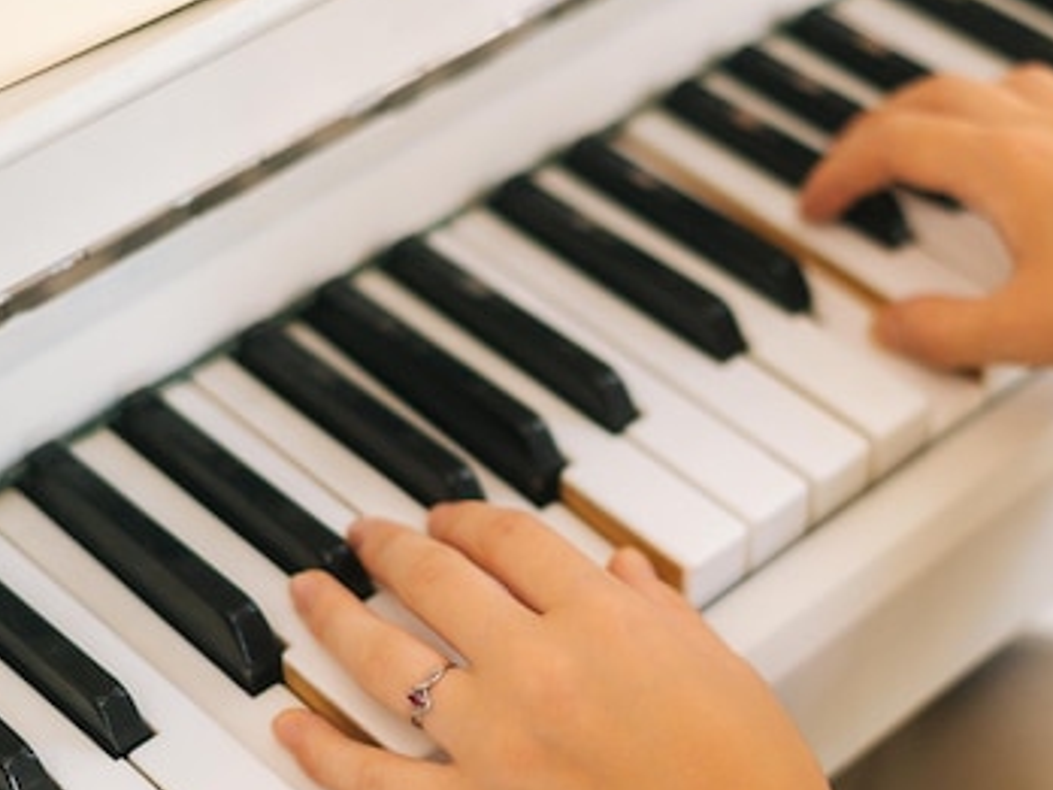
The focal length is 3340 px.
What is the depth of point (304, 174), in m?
0.879
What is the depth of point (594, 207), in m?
0.941
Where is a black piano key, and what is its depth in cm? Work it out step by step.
Location: (155, 567)
Opposite edges: (28, 458), (282, 676)
Size in pixels = √((282 - 28)² + (676 - 458)²) = 335 px
Physical size ≈ 8.3 cm
Distance = focal length · physical size / size in pixels = 3340 · 8.3 / 335 = 82.8 cm
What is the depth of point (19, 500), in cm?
84.8
